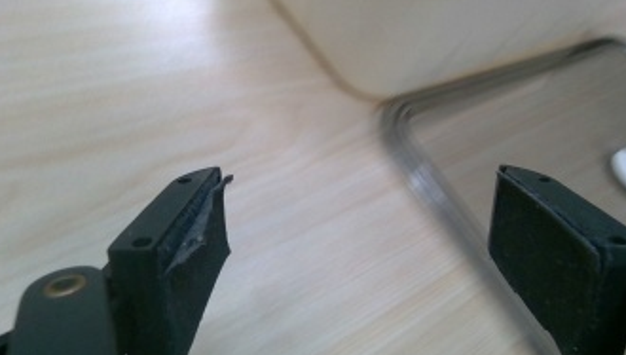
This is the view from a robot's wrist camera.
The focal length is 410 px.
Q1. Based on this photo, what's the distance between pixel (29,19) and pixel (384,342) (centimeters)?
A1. The estimated distance from pixel (384,342) to pixel (29,19) is 21.8 centimeters.

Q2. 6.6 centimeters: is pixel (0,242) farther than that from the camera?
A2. Yes

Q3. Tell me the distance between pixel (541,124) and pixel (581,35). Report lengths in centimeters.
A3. Pixel (581,35) lies at a distance from pixel (541,124) of about 13.9 centimeters.

